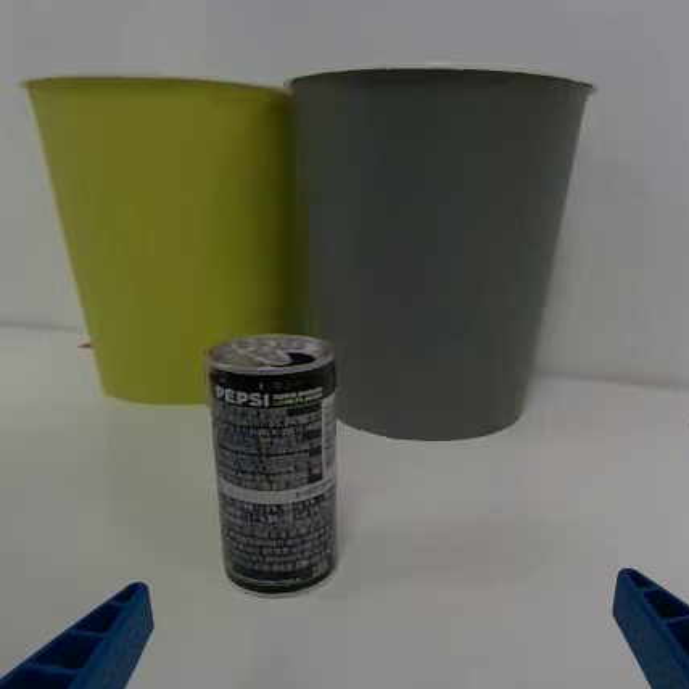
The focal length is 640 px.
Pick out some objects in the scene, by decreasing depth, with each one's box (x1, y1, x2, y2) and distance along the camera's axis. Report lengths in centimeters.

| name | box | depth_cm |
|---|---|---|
| yellow-green trash bin | [26, 77, 304, 402] | 43.0 |
| gray trash bin | [291, 68, 592, 439] | 37.1 |
| black pepsi can | [208, 335, 336, 594] | 24.0 |

